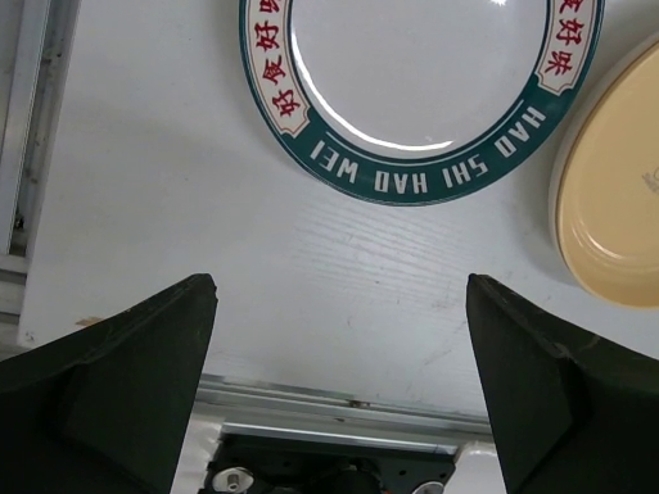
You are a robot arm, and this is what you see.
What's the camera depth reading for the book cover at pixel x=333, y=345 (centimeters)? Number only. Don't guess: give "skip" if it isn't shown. skip
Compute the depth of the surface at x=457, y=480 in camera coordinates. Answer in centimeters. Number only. 44.2
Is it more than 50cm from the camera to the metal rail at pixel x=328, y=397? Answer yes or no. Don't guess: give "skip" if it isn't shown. No
